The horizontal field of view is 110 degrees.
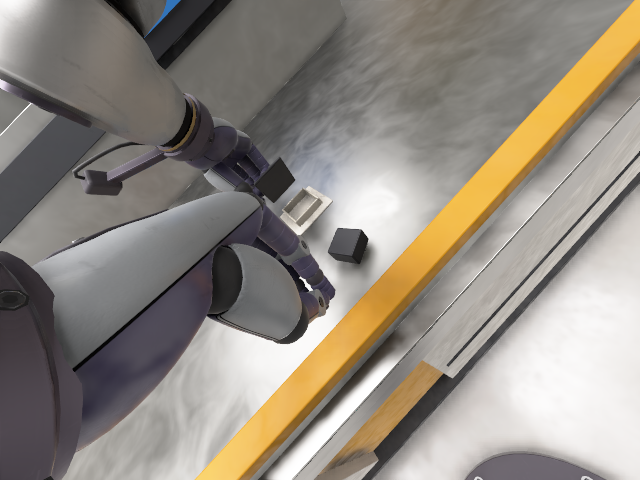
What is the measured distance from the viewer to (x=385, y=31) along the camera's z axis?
542 mm

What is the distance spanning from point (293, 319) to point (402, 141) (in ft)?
0.991

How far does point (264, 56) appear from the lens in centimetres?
70.1

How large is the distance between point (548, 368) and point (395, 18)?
1.107m

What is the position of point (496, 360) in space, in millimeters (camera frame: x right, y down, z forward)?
(619, 422, 792)

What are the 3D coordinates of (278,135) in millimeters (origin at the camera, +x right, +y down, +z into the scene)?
(-104, -263, 568)

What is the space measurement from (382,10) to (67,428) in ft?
3.009

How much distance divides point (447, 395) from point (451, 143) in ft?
2.939

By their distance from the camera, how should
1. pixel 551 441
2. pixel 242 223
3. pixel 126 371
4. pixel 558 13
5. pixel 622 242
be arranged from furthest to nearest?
pixel 622 242 > pixel 551 441 > pixel 558 13 > pixel 242 223 > pixel 126 371

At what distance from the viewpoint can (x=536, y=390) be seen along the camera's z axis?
2.328 feet

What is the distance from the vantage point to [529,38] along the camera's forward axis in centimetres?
28.7

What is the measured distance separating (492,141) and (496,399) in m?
0.900

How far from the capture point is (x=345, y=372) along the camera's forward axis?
0.655 ft

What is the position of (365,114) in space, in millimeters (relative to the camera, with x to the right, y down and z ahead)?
(81, -224, 402)

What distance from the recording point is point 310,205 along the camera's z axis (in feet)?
1.066

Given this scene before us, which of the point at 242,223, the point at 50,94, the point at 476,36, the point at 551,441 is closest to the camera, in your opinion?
the point at 242,223

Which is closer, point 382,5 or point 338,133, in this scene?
point 338,133

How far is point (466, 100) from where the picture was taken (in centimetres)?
29.1

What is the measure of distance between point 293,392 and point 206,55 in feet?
2.735

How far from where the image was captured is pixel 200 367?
302 mm

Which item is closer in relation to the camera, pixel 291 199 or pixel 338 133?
pixel 291 199

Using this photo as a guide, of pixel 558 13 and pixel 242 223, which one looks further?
pixel 558 13

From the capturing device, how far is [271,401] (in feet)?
0.677
